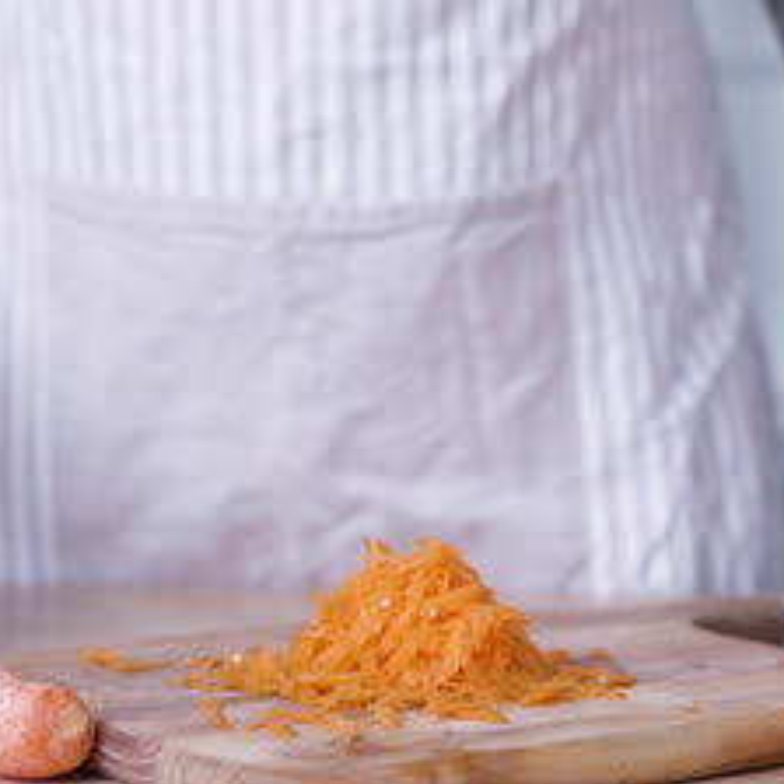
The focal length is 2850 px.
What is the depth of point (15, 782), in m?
1.10
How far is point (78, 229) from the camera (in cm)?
158.1
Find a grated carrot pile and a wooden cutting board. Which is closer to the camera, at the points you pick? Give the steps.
Grated carrot pile: at (404, 652), depth: about 115.6 cm
Wooden cutting board: at (474, 757), depth: about 104.5 cm
Compare the depths: 104.5 < 115.6
Closer: wooden cutting board
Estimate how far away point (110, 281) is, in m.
1.57
